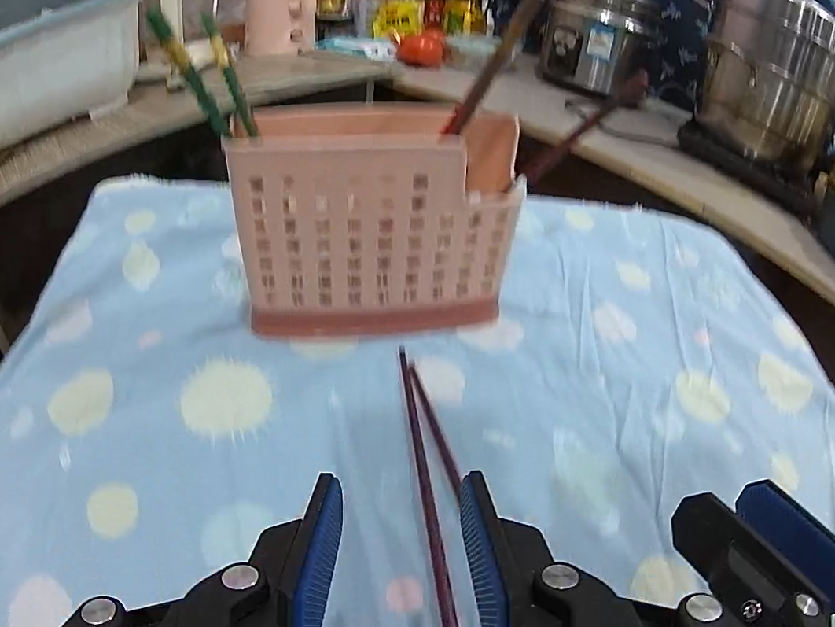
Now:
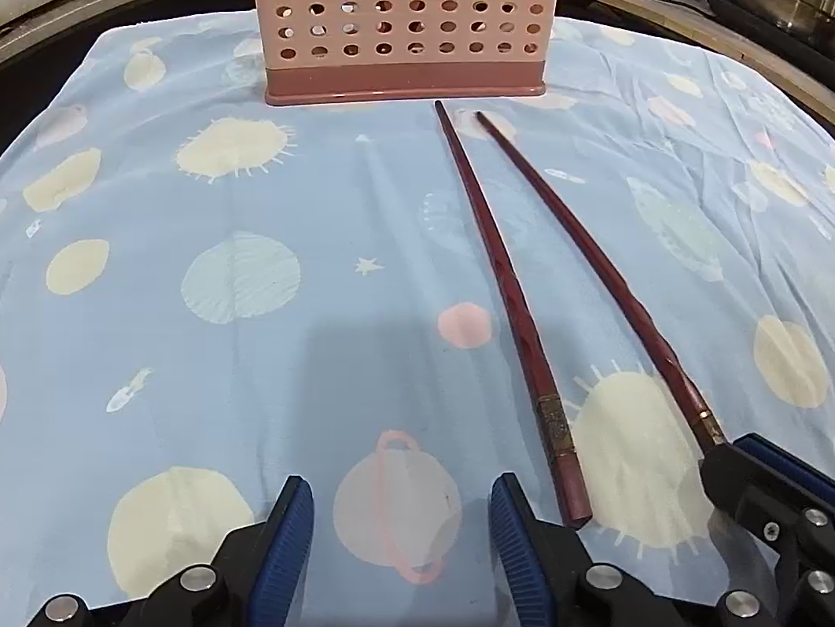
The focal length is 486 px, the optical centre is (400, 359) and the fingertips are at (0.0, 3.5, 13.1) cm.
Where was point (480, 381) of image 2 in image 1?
out of view
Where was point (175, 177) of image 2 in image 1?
[181, 431]
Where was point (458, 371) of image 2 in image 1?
out of view
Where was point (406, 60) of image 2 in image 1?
[374, 309]
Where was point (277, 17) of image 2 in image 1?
[259, 268]
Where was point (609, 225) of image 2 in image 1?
[527, 494]
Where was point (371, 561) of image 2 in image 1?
out of view
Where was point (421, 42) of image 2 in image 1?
[387, 292]
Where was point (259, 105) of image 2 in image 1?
[245, 337]
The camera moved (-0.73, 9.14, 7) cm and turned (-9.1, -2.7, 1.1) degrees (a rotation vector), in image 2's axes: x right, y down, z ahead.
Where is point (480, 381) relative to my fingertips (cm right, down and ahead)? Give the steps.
Same point in image 1: out of view, so can't triangulate
Depth by eye ≈ 14.9 cm
Right of the camera = (x - centre x) × depth / focal length = (480 - 400) × 14.9 / 486 = 2.5 cm
Down from the camera = (y - centre y) × depth / focal length = (381 - 359) × 14.9 / 486 = 0.7 cm
Offset = (right, down, depth) - fingertips = (2.5, 0.7, 14.9) - (0.0, 3.5, 13.1) = (2.5, -2.8, 1.8) cm
Is that point where the fingertips would close? no
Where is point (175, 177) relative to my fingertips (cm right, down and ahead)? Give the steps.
Same point in image 1: (181, 431)
Lens distortion: too large to triangulate
Depth by eye ≈ 21.1 cm
Right of the camera ≈ -11.2 cm
Down from the camera ≈ -9.1 cm
Offset = (right, down, depth) - fingertips = (-11.2, -9.1, 21.1) - (0.0, 3.5, 13.1) = (-11.2, -12.6, 8.0) cm
Is that point where the fingertips would close? no
